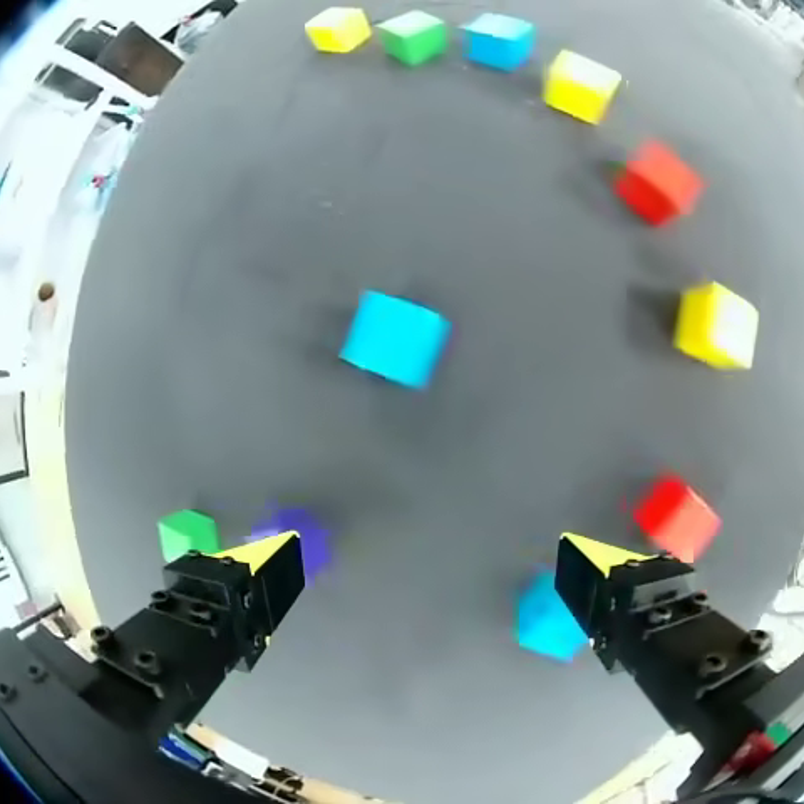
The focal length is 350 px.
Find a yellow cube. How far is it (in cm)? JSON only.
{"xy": [719, 322], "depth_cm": 11.3}
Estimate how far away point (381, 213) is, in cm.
15.9
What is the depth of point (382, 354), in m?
0.135
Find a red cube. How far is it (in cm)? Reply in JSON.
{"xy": [659, 185], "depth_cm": 11.0}
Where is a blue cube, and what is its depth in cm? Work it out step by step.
Position in the image: (396, 342)
Endpoints: (353, 322), (439, 356)
Size in pixels = sqrt((439 - 353)**2 + (356 - 322)**2) = 92 px
Real size ~ 3.7 cm
Distance = focal length * real size / size in pixels = 350 * 3.7 / 92 = 14.1 cm
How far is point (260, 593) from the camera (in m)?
0.071
